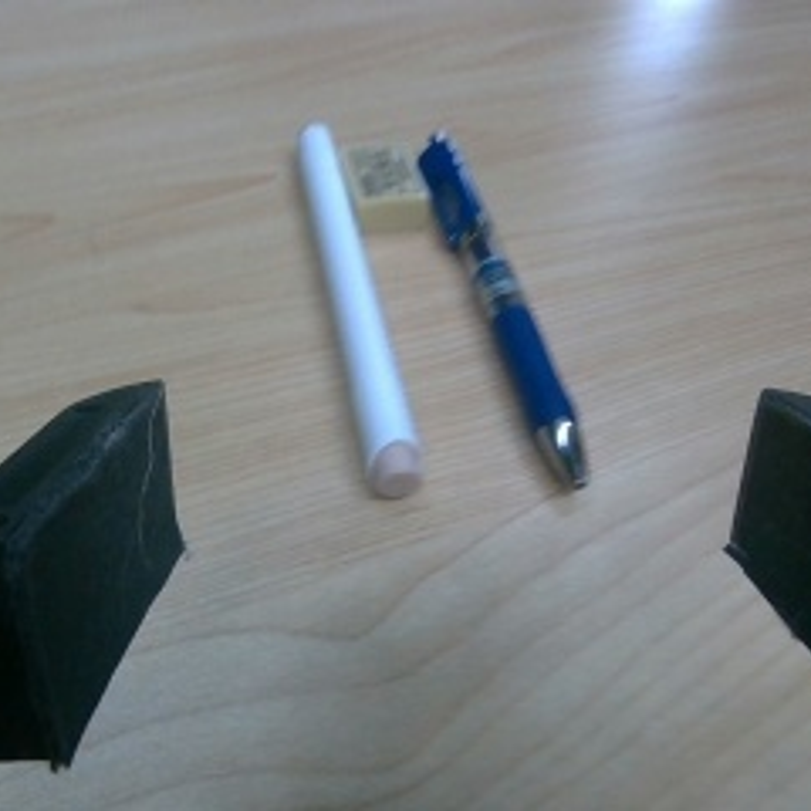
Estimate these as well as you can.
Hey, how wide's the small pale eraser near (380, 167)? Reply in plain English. The width of the small pale eraser near (380, 167) is 2.3 cm.
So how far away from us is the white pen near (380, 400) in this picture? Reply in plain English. Along the camera's viewing axis, the white pen near (380, 400) is 16.9 cm out.
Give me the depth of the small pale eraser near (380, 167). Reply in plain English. The estimated depth of the small pale eraser near (380, 167) from the camera is 23.2 cm.
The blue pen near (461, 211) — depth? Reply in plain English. The camera sees the blue pen near (461, 211) at a depth of 22.5 cm.
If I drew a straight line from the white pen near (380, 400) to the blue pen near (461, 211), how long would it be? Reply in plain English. Straight-line distance, the white pen near (380, 400) to the blue pen near (461, 211): 8.5 cm.
